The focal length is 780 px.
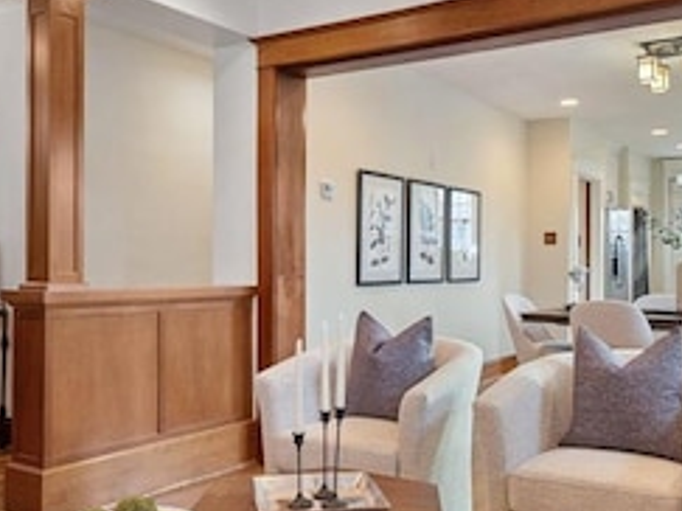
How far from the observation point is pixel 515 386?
8.83ft

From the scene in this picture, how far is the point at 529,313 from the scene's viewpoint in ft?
18.2

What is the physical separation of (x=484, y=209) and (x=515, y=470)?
5114 mm

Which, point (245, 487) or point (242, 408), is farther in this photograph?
point (242, 408)

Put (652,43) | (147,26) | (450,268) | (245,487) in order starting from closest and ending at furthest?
(245,487), (147,26), (652,43), (450,268)

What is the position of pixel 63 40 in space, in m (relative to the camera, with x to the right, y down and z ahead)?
(-1.22, -0.94, 3.58)

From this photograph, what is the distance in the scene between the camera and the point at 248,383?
452 centimetres

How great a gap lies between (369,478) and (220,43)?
3.04m

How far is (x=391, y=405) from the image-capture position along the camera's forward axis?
3293 mm

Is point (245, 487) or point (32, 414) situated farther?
point (32, 414)

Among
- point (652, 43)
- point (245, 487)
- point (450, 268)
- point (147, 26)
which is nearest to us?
point (245, 487)

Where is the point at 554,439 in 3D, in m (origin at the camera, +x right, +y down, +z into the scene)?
(0.80, 0.69, 2.83)

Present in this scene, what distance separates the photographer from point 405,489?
229cm

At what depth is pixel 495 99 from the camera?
7370mm

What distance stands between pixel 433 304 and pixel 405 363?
3.41 meters

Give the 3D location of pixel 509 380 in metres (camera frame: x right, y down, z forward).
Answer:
(0.60, 0.45, 2.72)

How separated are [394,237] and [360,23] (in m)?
2.27

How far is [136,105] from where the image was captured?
5256mm

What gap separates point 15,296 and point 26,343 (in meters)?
0.22

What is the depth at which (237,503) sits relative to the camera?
86.1 inches

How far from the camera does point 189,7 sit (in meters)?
4.09

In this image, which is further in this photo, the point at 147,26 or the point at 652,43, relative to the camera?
the point at 652,43

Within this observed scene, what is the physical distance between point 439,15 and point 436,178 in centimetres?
294
